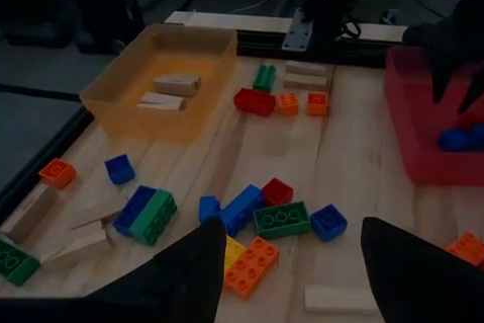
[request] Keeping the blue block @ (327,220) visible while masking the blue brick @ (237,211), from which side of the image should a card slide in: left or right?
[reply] left
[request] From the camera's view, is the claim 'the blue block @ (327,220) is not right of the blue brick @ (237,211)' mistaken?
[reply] yes
